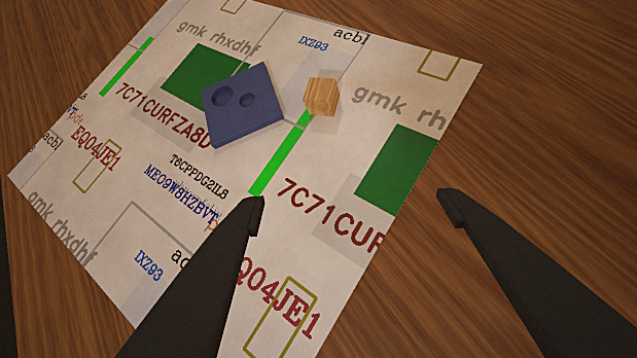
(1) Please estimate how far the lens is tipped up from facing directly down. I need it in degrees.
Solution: 25
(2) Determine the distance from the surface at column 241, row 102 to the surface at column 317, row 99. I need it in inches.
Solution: 4
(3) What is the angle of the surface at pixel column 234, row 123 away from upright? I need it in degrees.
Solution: 90
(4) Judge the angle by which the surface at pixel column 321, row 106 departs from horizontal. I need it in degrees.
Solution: 89
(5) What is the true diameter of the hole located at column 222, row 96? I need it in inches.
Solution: 1
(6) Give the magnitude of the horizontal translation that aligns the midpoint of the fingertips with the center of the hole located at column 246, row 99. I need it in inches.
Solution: 8
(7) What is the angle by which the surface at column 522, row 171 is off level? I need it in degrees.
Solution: 0
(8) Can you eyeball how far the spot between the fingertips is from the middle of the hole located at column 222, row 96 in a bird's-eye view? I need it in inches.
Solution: 9
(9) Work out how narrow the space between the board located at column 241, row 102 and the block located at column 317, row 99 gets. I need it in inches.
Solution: 1
